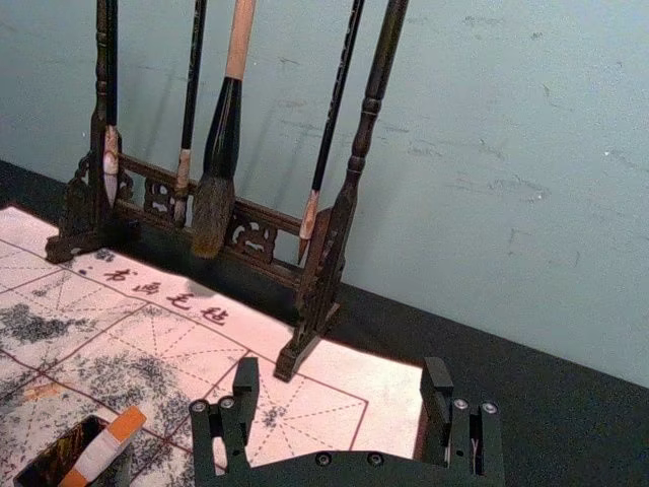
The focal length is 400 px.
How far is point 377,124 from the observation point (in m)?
0.396

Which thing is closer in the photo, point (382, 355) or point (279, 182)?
point (382, 355)

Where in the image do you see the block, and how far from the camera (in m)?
(104, 446), 0.172 m

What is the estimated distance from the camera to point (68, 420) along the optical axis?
233 millimetres

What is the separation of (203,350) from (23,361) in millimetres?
116

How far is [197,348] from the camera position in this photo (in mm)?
307

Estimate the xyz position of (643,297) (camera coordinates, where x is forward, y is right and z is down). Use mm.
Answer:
(367, 298, 50)

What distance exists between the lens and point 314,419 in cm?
27.1

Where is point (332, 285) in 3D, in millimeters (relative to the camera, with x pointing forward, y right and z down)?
(319, 8, 33)

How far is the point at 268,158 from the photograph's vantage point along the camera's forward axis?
1.458 ft

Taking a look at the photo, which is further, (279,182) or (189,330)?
(279,182)

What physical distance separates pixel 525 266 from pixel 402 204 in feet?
0.444

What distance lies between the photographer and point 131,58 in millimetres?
462

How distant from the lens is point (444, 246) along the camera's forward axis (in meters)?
0.408

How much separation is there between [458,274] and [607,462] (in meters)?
0.190

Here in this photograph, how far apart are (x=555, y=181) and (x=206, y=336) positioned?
1.101 feet

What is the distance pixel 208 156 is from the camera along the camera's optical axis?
11.71 inches

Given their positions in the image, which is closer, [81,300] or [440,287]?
[81,300]
